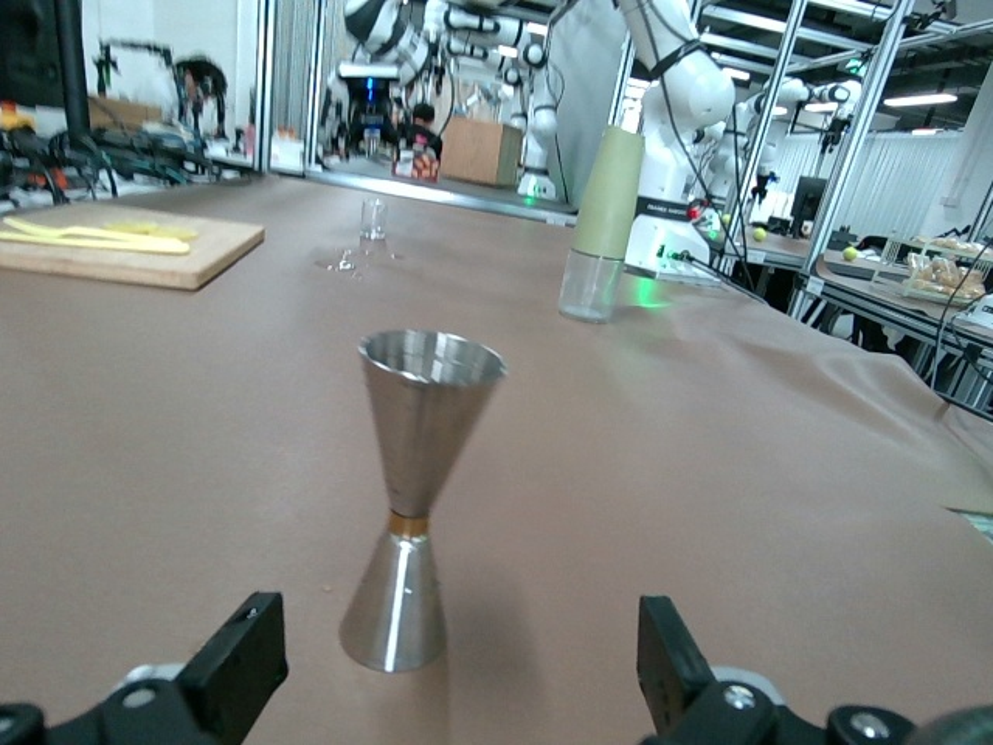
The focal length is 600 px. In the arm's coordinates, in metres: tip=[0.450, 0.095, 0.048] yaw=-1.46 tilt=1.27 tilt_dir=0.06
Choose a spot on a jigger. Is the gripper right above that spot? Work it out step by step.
Jigger: at (401, 609)
Where the gripper would land: below the image
Error right in the image ≈ -0.020 m
Error up in the image ≈ 0.047 m
Image right, in the arm's axes = (cos(yaw), sin(yaw)) = (cos(-1.46), sin(-1.46)) = (0.111, -0.994)
Image up, in the arm's axes = (-sin(yaw), cos(yaw)) = (0.994, 0.111)
Move = error right × image right + error up × image up = -0.020 × (0.111, -0.994) + 0.047 × (0.994, 0.111) = (0.044, 0.025) m
New position = tip + move = (0.450, 0.095) + (0.044, 0.025) = (0.494, 0.120) m
Length of the move = √(0.044² + 0.025²) = 0.051 m
Lined up (within 0.02 m)? 0.051 ≥ 0.02, so no
